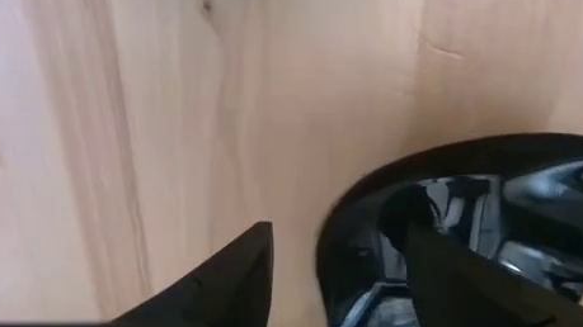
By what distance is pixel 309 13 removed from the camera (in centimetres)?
12.6

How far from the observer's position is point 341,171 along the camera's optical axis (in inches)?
5.68

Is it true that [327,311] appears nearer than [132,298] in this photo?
Yes

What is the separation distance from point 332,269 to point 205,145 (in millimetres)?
59

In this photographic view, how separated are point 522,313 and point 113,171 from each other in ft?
0.434

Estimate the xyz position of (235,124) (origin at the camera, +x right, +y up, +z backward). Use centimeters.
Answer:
(-1.9, 1.3, -14.0)

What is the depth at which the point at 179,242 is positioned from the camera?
6.22 inches

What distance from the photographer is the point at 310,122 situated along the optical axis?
5.45 inches

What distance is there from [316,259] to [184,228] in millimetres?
54

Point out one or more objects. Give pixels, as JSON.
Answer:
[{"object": "glossy black dish", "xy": [495, 257]}]

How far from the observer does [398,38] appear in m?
0.127

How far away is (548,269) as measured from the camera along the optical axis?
0.402ft

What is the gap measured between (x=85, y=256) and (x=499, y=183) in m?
0.150

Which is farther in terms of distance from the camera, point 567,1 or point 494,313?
point 567,1

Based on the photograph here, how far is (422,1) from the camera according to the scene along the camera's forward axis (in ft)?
0.404

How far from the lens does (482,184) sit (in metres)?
0.113

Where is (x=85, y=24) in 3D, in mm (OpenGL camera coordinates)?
(-63, 42, -130)
